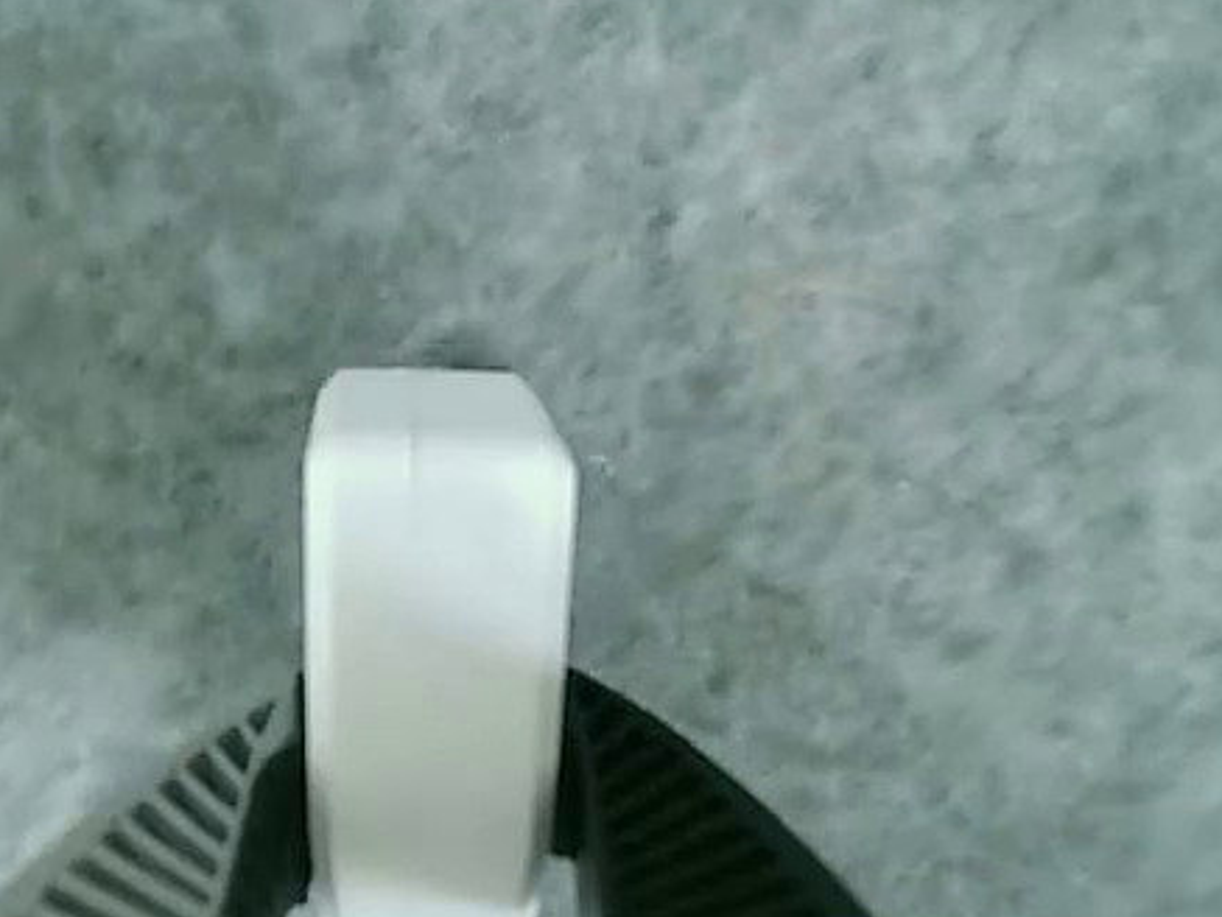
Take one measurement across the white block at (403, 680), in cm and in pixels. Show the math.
True size ≈ 2.2 cm
Opposite edges: (306, 680), (560, 680)
Size in pixels = 560 − 306 = 254 px
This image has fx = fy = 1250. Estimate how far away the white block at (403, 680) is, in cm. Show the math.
Distance from the camera = focal length × true size / size in pixels = 1250 × 2.2 / 254 = 10.8 cm
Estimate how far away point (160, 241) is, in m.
0.123
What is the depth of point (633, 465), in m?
0.132
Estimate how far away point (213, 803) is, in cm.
10.4
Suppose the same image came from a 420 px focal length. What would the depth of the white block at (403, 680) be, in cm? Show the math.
Distance from the camera = focal length × true size / size in pixels = 420 × 2.2 / 254 = 3.6 cm
